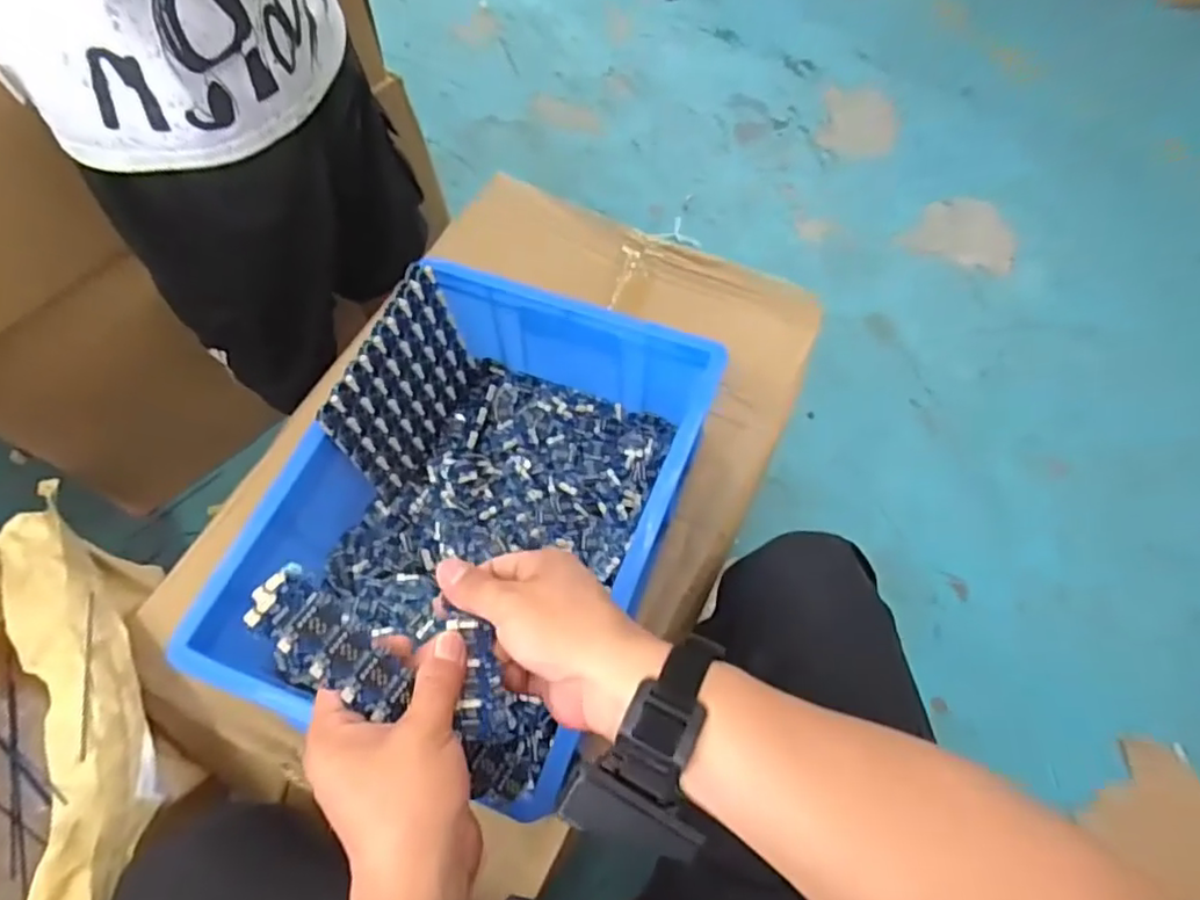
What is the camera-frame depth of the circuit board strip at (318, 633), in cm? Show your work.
Edges: (256, 588), (397, 720)
Physical span across the line of sight ≈ 10.2 cm
Apparent span = √((397 - 256)² + (720 - 588)²) = 193 px
Focal length ≈ 710 px
Depth = focal length × physical span / apparent span = 710 × 10.2 / 193 = 37.5 cm
